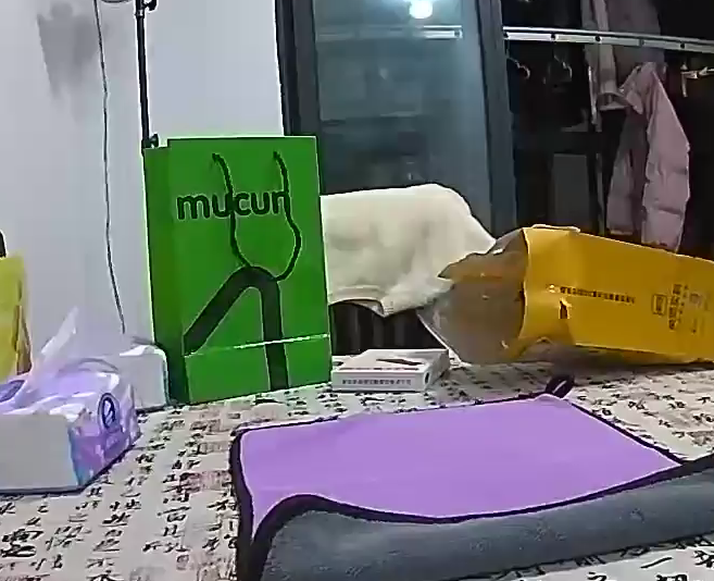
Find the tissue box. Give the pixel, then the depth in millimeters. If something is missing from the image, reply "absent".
(48, 433), 517 mm

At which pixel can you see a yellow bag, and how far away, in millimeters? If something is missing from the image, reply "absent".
(605, 301), 792 mm

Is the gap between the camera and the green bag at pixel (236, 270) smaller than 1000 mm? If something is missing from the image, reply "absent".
Yes.

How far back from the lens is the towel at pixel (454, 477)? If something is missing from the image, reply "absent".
About 502 mm.

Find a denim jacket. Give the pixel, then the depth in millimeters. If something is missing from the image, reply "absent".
absent

